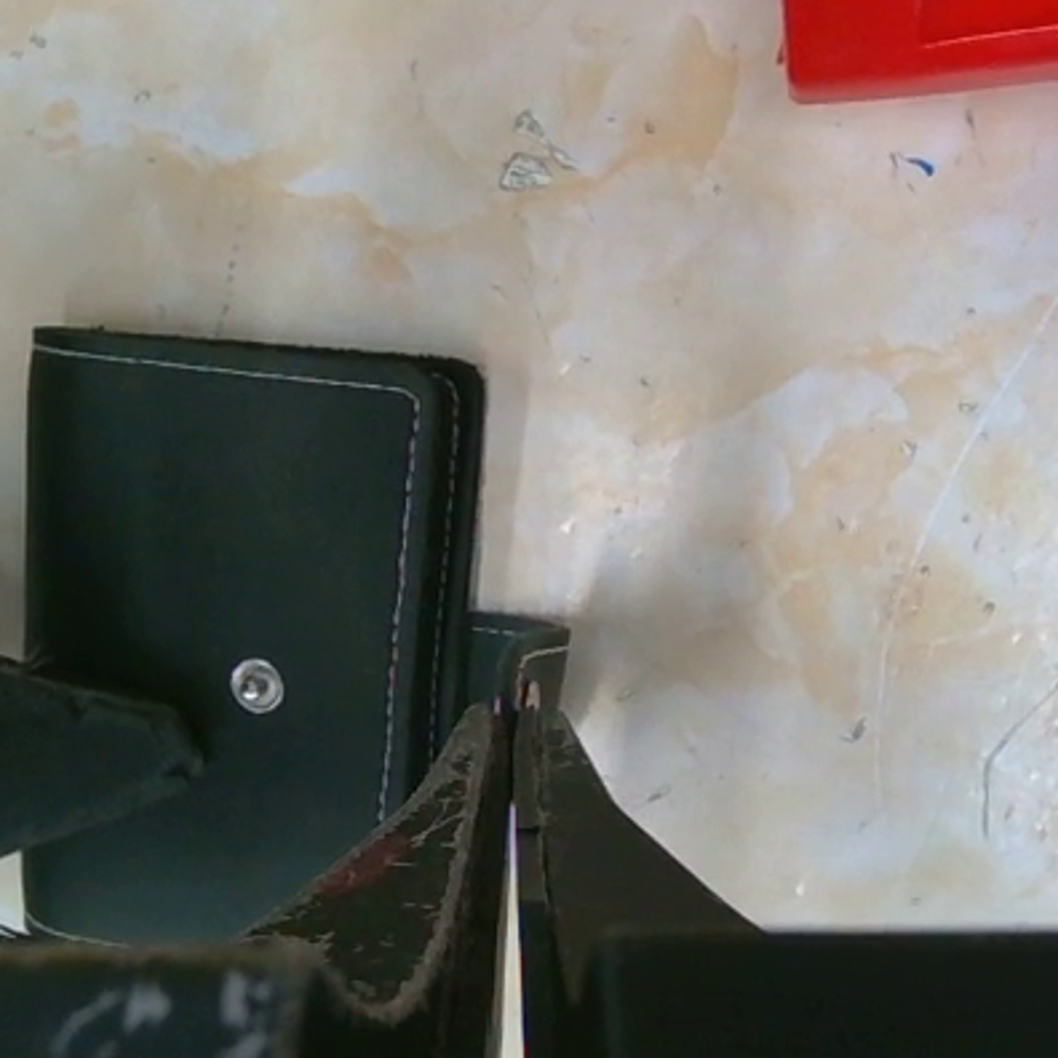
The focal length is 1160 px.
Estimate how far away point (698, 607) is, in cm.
18.3
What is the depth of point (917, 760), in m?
0.18
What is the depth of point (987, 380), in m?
0.17
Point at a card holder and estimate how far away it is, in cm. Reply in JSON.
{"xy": [255, 474], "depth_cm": 17.8}
